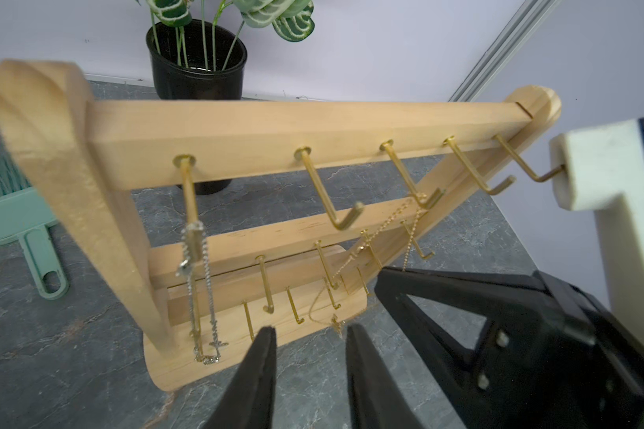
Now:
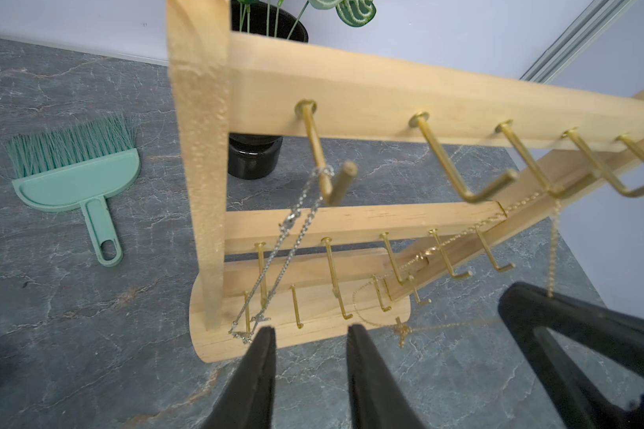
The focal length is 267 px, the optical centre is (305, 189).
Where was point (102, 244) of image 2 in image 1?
[44, 277]
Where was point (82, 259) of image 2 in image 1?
[22, 294]
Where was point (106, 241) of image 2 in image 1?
[49, 273]
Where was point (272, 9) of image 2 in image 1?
[208, 28]
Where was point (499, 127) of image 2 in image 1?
[382, 147]
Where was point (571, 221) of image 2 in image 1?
[516, 208]
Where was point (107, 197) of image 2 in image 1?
[49, 226]
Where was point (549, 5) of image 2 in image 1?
[484, 10]
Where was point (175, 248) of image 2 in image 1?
hidden
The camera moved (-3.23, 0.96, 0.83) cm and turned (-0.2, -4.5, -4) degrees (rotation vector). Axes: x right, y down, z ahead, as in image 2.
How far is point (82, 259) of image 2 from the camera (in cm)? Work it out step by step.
Match in image 1: (22, 294)
Lens distortion: small
Without the rotation = (22, 294) rotated by (0.2, 4.5, 4) degrees = (58, 267)
Shift in x = 58 - 82 = -24 px
Pixels from centre = 58 - 305 = -247 px
Depth = (focal length * move right - pixels from centre * move ahead) / shift = (267 * (-3.23) - (-247) * 0.83) / (-24) = (-862.41 - (-205.01)) / (-24) = -657.4 / (-24) = 27.4 cm
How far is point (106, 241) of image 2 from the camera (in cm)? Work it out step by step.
Match in image 1: (49, 273)
Lens distortion: small
Without the rotation = (49, 273) rotated by (0.2, 4.5, 4) degrees = (82, 250)
Shift in x = 82 - 106 = -24 px
Pixels from centre = 82 - 305 = -223 px
Depth = (focal length * move right - pixels from centre * move ahead) / shift = (267 * (-3.23) - (-223) * 0.83) / (-24) = (-862.41 - (-185.09)) / (-24) = -677.32 / (-24) = 28.2 cm
